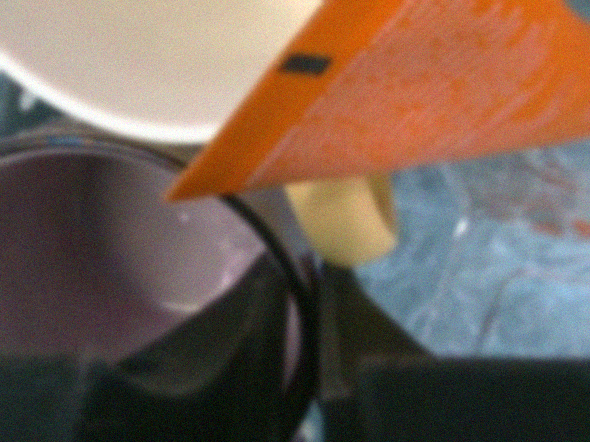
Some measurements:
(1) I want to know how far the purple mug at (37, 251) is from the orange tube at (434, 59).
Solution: Around 0.122 m
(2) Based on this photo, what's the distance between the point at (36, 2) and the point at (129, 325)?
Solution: Around 0.104 m
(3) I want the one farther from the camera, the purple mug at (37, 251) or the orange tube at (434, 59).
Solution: The purple mug
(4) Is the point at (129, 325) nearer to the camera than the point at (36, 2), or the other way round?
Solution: The point at (36, 2)
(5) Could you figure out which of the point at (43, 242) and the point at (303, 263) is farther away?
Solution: The point at (43, 242)
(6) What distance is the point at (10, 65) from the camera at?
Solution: Around 0.087 m
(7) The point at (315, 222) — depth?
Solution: Around 0.103 m
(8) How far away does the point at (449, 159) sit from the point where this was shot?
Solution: Around 0.099 m
